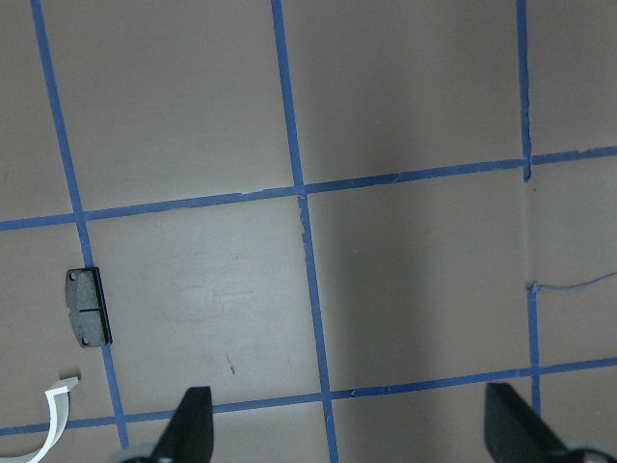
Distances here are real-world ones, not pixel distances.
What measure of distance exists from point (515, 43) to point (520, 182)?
142mm

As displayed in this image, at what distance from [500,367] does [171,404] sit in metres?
0.382

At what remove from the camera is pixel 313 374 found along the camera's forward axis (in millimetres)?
512

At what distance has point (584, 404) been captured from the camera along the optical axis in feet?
1.709

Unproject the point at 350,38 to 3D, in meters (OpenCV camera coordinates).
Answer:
(0.040, -0.197, 0.452)

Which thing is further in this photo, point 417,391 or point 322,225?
point 417,391

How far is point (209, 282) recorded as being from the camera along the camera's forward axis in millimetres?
492

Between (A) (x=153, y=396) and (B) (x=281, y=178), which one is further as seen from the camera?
(A) (x=153, y=396)

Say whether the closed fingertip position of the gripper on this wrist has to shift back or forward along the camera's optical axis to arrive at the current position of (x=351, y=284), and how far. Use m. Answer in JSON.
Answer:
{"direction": "forward", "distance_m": 0.334}

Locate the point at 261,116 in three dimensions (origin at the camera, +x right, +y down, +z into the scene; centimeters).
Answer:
(-5.1, -12.1, 46.3)

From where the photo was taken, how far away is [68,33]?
448 millimetres

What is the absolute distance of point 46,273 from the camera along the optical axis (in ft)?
1.606

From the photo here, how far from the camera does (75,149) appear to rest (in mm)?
467

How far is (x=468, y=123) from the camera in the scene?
0.467 metres

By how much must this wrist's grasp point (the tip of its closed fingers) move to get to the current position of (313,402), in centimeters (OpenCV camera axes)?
(-0.9, 13.8, 35.7)

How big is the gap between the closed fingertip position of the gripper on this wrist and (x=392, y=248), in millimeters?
339

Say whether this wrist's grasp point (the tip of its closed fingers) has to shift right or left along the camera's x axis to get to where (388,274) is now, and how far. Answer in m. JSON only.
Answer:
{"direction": "right", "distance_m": 0.072}

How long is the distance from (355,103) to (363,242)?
0.481 ft

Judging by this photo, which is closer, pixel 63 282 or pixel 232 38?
pixel 232 38

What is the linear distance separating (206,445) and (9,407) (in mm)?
511

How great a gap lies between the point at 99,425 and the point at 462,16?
600 millimetres

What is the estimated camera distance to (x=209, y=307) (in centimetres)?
49.7

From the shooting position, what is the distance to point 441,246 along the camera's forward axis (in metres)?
0.488

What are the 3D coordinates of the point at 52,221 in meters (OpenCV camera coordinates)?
(-0.278, -0.013, 0.480)

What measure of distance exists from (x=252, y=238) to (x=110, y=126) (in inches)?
7.34
